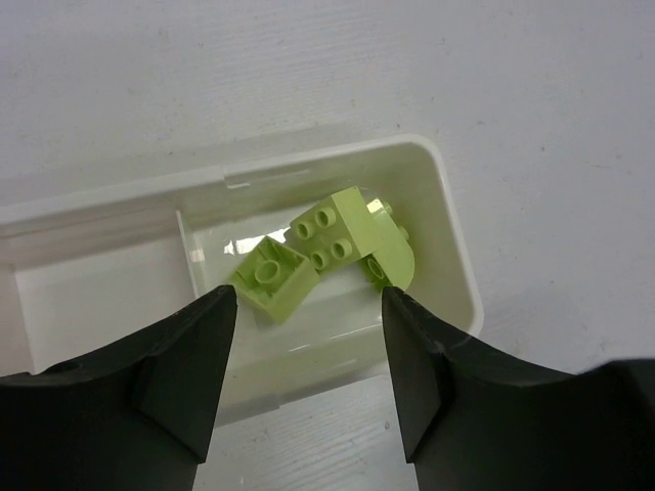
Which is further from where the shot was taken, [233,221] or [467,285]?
[233,221]

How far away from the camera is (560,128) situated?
269 millimetres

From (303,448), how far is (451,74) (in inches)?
9.58

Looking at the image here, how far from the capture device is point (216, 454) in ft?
0.680

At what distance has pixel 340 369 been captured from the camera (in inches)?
7.86

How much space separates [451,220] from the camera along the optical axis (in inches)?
7.06

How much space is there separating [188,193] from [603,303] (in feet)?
0.866

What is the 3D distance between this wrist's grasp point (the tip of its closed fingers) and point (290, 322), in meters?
0.075

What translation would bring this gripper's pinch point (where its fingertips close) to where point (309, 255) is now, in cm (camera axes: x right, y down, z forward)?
(-0.4, -1.4, 5.1)

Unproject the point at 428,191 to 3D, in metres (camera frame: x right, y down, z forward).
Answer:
(0.046, -0.028, 0.189)

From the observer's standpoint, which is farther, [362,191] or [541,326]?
[541,326]

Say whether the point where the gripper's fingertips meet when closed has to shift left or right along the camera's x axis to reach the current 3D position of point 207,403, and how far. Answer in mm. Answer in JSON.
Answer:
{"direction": "left", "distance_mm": 29}

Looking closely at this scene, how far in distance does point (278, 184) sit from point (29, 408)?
15.0cm

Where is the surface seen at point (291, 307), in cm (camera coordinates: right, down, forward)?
(-1.9, 2.7, 19.3)

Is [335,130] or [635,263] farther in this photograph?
[635,263]

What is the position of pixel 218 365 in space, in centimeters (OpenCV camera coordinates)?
(-3.5, 3.6, 12.6)

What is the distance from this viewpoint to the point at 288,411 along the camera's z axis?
216 mm

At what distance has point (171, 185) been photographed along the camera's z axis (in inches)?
6.15

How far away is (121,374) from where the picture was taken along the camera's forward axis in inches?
2.72

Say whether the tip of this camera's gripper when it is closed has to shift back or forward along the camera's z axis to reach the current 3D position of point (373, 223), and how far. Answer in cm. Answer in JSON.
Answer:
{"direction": "forward", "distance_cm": 3.9}

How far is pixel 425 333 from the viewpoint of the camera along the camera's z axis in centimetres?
9.6

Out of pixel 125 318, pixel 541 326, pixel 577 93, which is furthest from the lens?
pixel 577 93

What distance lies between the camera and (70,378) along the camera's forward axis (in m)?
0.064

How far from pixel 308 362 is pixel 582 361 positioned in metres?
0.178

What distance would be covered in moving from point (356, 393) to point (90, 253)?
0.521 ft

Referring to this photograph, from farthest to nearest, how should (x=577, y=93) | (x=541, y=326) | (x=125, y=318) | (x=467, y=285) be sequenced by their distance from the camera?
(x=577, y=93)
(x=541, y=326)
(x=125, y=318)
(x=467, y=285)

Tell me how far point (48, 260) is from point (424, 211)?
185 mm
